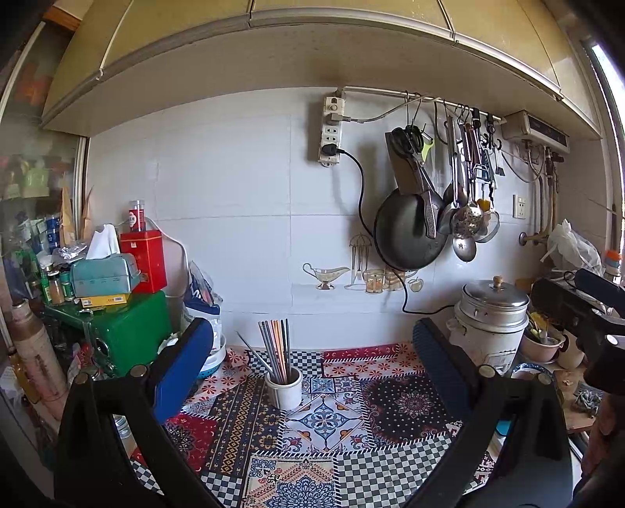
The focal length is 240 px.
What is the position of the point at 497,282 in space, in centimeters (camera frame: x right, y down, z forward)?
(53.8, 9.0, 54.6)

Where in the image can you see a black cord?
[361,195]

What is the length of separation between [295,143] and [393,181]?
0.30 meters

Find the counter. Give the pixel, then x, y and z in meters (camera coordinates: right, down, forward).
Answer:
[313,449], at (0.000, 0.427, 0.387)

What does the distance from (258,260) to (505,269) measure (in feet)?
2.92

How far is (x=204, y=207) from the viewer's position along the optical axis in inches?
25.84

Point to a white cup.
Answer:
[284, 389]

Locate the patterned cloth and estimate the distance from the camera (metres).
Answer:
(402, 406), 0.501 metres

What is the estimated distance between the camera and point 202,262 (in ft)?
2.25

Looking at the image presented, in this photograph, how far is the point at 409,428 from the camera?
0.42m

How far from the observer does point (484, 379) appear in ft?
0.20

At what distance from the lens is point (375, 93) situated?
21.70 inches

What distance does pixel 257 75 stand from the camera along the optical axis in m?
0.49

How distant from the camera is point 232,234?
67.2 centimetres

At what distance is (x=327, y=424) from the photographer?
1.526 feet

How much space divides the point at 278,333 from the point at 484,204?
697 mm

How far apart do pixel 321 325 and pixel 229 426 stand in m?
0.41

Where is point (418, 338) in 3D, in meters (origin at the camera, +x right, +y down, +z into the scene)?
(0.052, 0.043, 0.106)

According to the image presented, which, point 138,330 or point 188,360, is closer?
point 188,360

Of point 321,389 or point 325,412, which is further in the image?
point 321,389

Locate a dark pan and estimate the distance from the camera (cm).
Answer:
(408, 231), 58.0 cm

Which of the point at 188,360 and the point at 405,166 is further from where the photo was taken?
the point at 405,166

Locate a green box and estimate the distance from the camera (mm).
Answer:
(129,332), 463 mm
